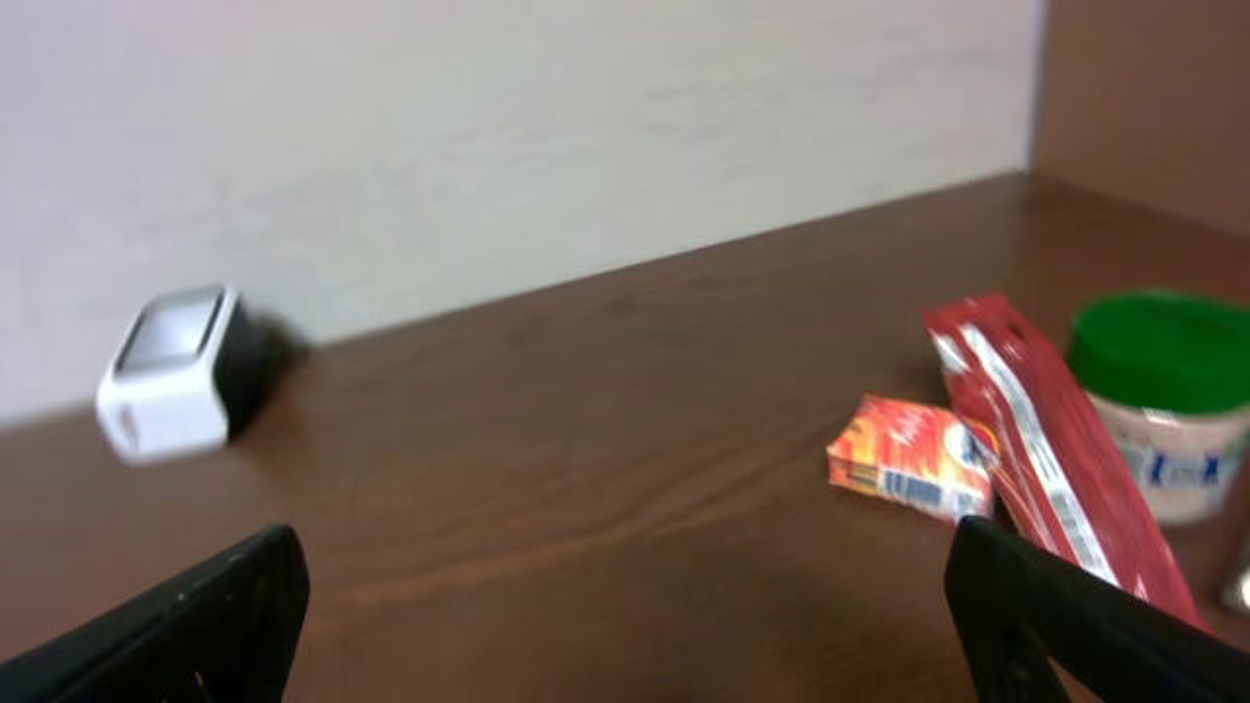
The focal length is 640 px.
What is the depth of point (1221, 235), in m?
0.480
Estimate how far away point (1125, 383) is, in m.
0.254
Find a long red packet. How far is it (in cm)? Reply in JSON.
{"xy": [1043, 469], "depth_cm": 26.6}
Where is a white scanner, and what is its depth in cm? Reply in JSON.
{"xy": [174, 372], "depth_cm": 44.2}
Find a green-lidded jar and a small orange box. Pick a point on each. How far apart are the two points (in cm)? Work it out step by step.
Green-lidded jar: at (1166, 399), depth ≈ 24.7 cm
Small orange box: at (909, 454), depth ≈ 30.1 cm
Difference in the image plane ≈ 8.3 cm
Depth difference = 30.1 − 24.7 = 5.4 cm
Straight-line distance = √(difference in the image plane² + depth difference²) = √(8.3² + 5.4²) = 9.9 cm
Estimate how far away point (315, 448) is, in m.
0.449
